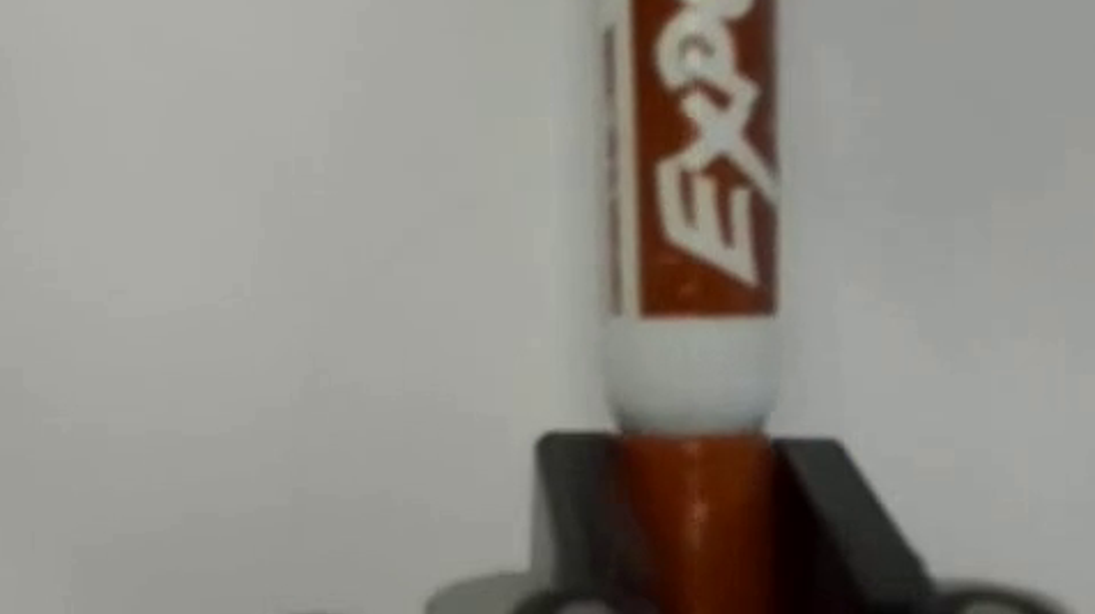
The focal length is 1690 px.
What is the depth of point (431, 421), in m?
0.198
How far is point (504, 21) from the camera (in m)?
0.184
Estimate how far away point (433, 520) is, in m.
0.201
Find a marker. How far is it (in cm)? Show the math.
Pixel: (707, 233)
Opposite edges: (608, 119), (774, 119)
Size in pixels = 774 - 608 = 166 px
Physical size ≈ 1.5 cm
Depth = focal length * physical size / size in pixels = 1690 * 1.5 / 166 = 15.3 cm
